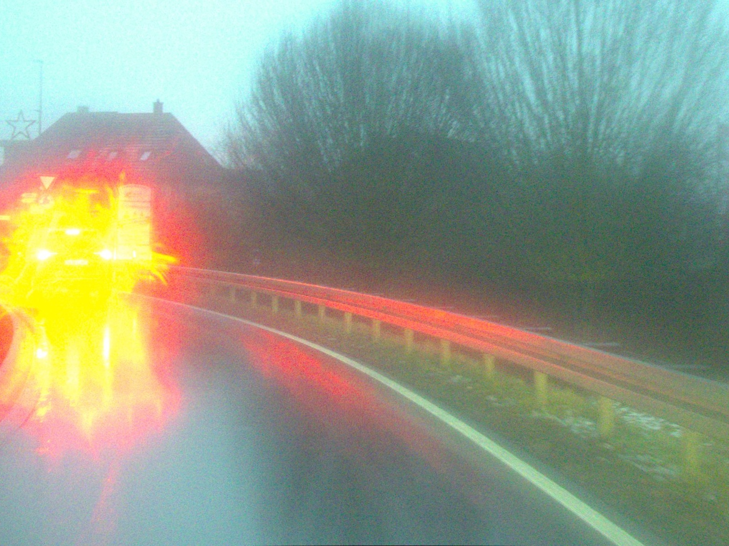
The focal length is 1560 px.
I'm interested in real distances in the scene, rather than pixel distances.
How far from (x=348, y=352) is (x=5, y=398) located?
22.2ft

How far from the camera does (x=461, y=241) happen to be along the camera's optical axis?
35.3 m

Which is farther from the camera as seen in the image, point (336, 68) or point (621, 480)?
point (336, 68)

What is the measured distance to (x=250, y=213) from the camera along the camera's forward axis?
140ft

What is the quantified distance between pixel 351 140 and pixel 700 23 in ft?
39.6

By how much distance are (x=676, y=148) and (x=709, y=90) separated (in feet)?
3.55

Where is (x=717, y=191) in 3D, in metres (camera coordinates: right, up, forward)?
(5.55, 1.28, 24.50)

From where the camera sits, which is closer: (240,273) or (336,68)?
(336,68)

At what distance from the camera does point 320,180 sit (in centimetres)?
3434

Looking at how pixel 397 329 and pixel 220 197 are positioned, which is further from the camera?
pixel 220 197

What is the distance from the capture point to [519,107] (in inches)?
885

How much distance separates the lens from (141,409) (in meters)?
47.4

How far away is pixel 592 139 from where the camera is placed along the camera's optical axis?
2308cm

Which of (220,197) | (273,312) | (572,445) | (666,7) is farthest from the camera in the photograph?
(220,197)

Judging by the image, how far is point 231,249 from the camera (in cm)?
4321

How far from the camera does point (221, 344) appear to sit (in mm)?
42459

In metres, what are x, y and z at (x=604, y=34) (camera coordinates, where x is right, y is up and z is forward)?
(3.42, 3.38, 22.20)

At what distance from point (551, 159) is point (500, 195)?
63.6 inches

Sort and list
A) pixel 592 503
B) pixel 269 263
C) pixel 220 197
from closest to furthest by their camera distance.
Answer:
pixel 592 503 < pixel 220 197 < pixel 269 263

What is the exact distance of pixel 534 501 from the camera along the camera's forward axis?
31.4 ft

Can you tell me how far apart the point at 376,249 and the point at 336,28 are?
4990mm

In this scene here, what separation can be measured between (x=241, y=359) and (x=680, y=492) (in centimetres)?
3423

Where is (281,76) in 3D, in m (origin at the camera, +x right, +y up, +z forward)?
(-1.92, 4.53, 36.09)
